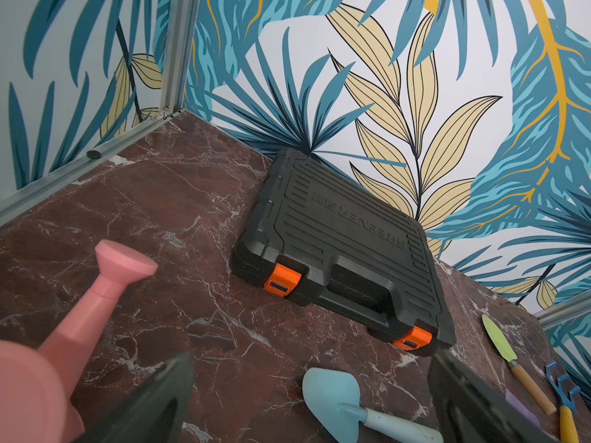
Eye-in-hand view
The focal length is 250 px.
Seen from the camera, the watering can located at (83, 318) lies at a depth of 18.2 centimeters.
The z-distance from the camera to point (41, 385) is 13.6 centimeters.
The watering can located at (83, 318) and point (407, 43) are 56.5 centimeters apart.
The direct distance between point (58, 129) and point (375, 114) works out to 52.6 centimeters.
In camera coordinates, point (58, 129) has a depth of 36.3 centimeters.
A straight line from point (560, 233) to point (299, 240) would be 70.7 centimeters long.
